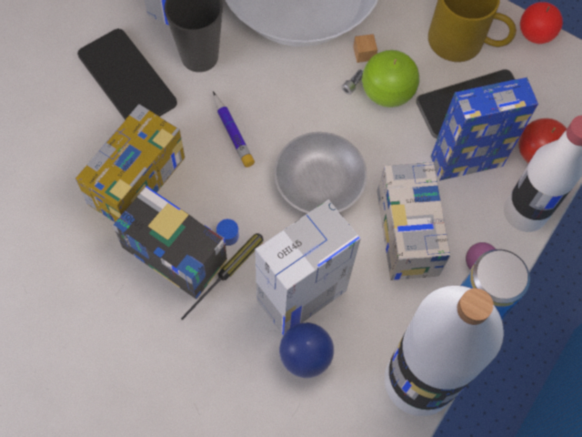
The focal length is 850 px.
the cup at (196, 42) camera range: 114.1 centimeters
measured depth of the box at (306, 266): 91.6 centimeters
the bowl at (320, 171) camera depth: 116.1 centimeters
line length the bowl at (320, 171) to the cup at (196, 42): 23.9 centimeters
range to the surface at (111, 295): 108.8 centimeters
